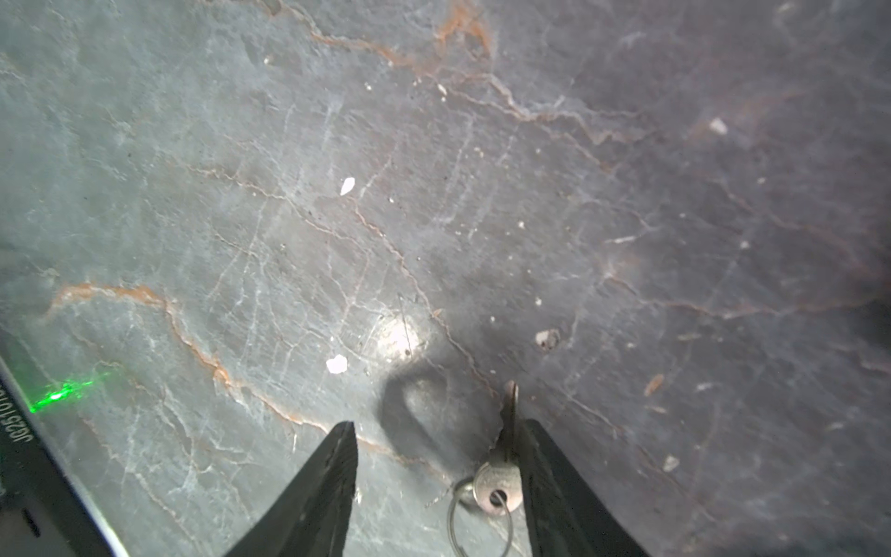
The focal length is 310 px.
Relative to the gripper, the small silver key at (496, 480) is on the right.
